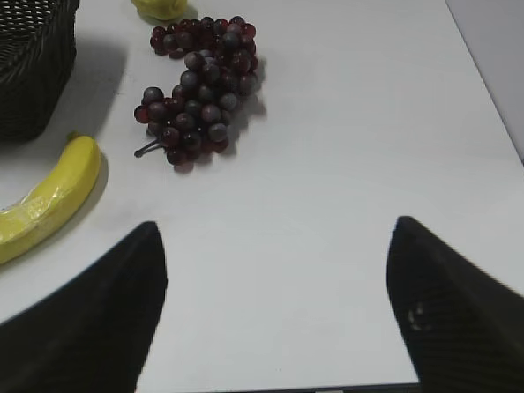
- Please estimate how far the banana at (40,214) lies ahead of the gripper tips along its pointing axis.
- 193 mm
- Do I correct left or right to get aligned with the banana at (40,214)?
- Left
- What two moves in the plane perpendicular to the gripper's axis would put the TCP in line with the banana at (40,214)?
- 180 mm to the left / 99 mm down
